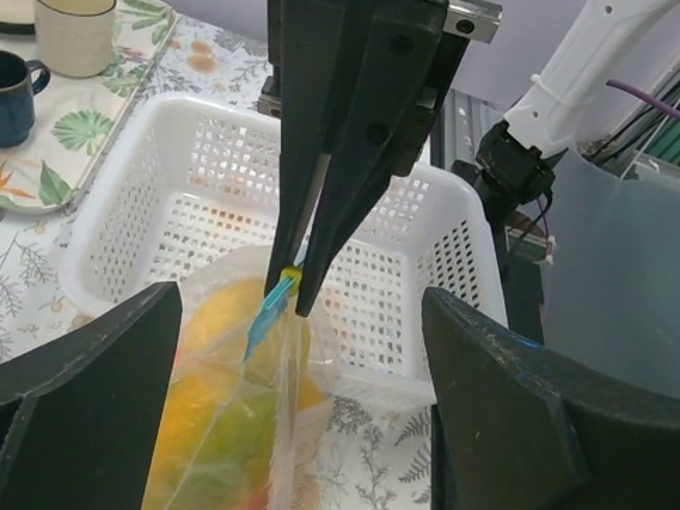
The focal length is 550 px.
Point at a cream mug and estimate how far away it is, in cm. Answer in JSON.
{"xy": [72, 4], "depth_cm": 63.4}
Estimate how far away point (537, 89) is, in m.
0.556
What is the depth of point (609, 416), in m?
0.062
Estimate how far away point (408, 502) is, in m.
0.446
